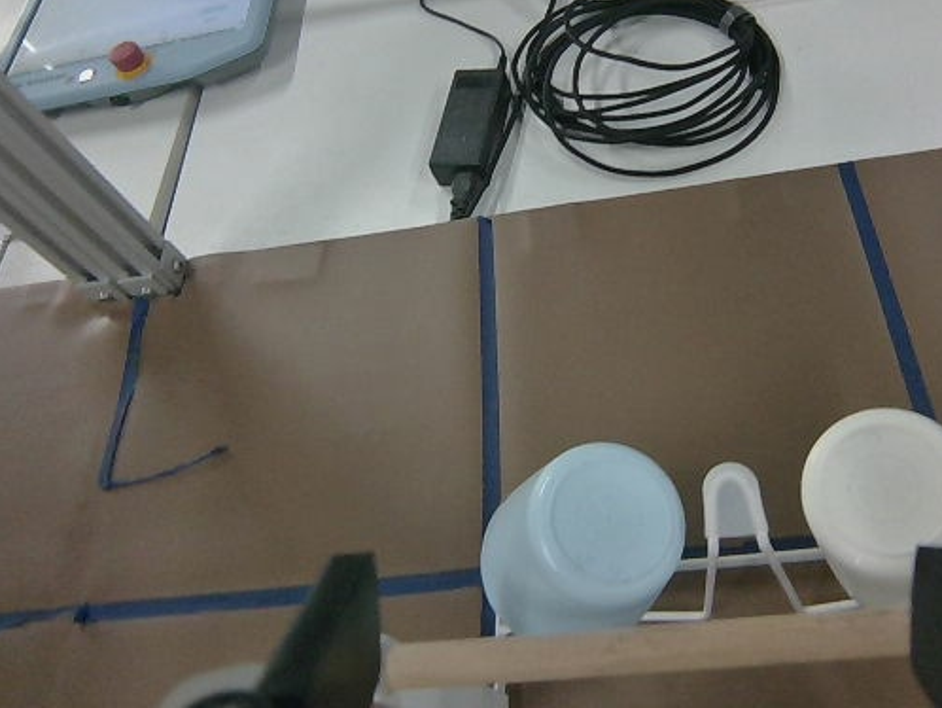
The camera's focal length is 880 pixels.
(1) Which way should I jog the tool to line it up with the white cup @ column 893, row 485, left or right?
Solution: right
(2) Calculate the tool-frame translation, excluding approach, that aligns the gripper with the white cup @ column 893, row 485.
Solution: right by 0.097 meters, down by 0.037 meters
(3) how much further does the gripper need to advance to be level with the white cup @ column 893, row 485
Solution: 0.138 meters
